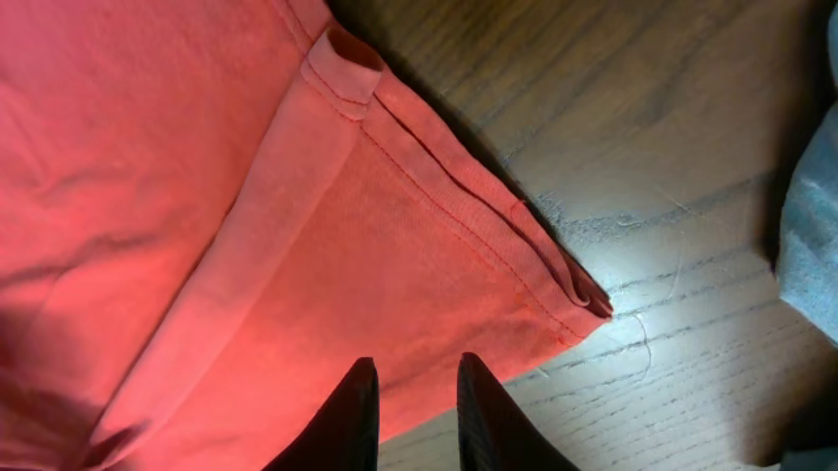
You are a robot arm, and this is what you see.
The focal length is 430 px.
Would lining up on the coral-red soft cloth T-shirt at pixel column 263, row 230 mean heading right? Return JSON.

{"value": false}

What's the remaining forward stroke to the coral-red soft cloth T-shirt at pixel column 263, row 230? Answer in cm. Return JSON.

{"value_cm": 11.1}

